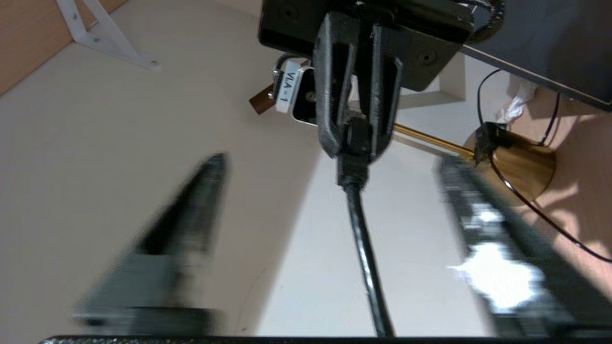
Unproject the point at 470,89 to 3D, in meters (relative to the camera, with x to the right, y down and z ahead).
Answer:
(0.379, -0.202, 0.713)

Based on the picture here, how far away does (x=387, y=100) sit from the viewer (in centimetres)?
15.0

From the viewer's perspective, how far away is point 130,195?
1.517ft

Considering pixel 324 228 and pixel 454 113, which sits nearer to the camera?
pixel 324 228

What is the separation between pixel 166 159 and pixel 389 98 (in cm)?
44.2

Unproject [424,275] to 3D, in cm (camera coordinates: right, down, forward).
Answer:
(18.7, 15.6, 49.1)

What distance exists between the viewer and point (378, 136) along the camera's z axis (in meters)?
0.141

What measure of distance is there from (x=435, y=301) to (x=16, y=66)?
2.520 ft

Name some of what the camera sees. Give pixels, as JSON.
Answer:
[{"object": "black cable", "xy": [363, 239]}]

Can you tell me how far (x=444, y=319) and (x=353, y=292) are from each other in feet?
0.476

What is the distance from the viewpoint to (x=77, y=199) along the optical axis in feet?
1.456

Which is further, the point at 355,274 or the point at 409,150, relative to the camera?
the point at 409,150

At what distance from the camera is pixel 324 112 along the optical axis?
0.141 m

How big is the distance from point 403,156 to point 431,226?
143mm

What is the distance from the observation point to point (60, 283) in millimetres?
389

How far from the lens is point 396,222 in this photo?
528 mm

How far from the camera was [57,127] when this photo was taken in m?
0.493
